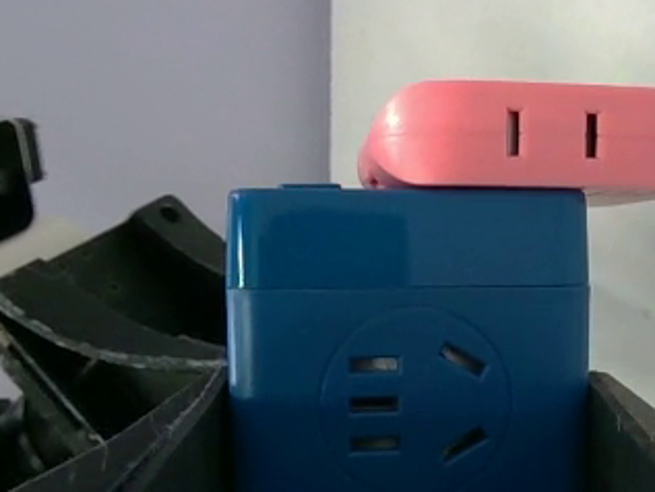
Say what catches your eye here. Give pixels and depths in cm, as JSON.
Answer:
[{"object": "pink plug", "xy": [538, 141], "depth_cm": 12.3}, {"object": "cube socket", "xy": [406, 385], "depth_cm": 12.6}]

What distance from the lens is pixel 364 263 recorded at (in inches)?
4.95

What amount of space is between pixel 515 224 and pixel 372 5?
0.486 meters

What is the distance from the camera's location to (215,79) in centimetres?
69.8

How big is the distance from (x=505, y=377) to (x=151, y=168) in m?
0.614

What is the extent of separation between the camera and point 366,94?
61.1cm

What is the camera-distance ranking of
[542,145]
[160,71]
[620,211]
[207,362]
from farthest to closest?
[160,71], [620,211], [207,362], [542,145]

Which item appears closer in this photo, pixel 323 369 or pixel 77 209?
pixel 323 369

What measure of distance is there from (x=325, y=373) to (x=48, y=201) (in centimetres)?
61.5

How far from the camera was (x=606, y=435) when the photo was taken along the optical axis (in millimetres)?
119

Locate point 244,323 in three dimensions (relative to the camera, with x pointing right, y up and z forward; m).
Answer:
(-0.012, -0.012, 0.127)

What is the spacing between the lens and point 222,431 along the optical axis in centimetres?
13.0

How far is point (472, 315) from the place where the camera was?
126mm

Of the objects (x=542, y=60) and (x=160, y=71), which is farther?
(x=160, y=71)

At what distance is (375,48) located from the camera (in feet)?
1.922

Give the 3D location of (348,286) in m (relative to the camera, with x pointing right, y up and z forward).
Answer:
(0.003, -0.006, 0.126)

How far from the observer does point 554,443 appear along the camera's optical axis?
126 mm

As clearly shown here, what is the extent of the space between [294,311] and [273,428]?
0.019m
